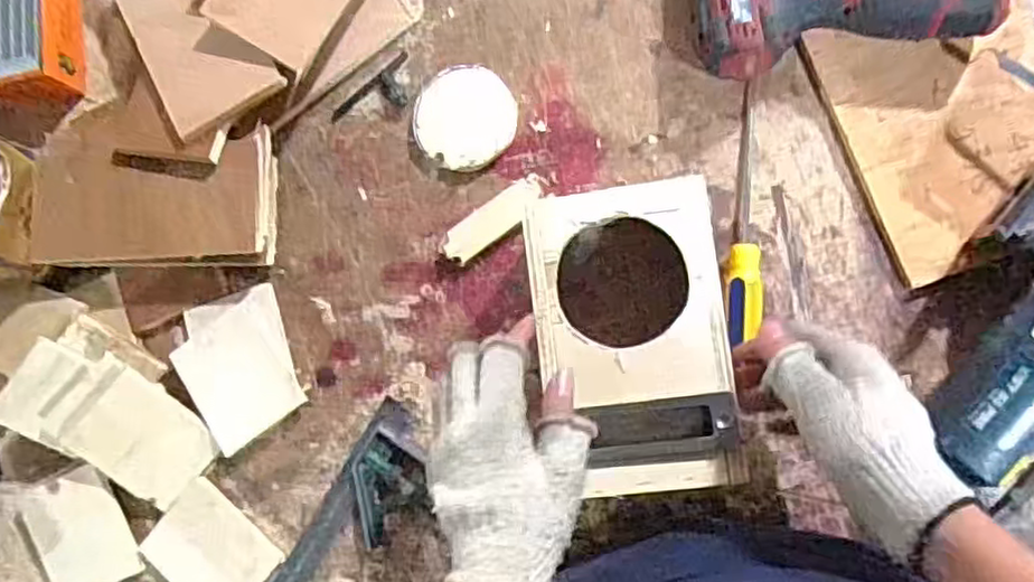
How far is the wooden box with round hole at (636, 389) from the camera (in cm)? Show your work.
Edges: (612, 187), (652, 493)
Physical span: about 22.1 cm
Apparent span = sqrt((652 - 612)^2 + (493 - 187)^2) = 309 px
Focal length: about 750 px
Depth = focal length * physical span / apparent span = 750 * 22.1 / 309 = 53.6 cm
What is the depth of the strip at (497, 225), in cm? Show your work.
Edges: (441, 254), (541, 182)
Physical span: about 9.8 cm
Apparent span = sqrt((541 - 441)^2 + (254 - 182)^2) = 123 px
Depth = focal length * physical span / apparent span = 750 * 9.8 / 123 = 59.8 cm
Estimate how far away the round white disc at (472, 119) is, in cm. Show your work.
Edges: (465, 64), (465, 172)
Physical span: about 8.8 cm
Apparent span = 172 - 64 = 108 px
Depth = focal length * physical span / apparent span = 750 * 8.8 / 108 = 61.1 cm
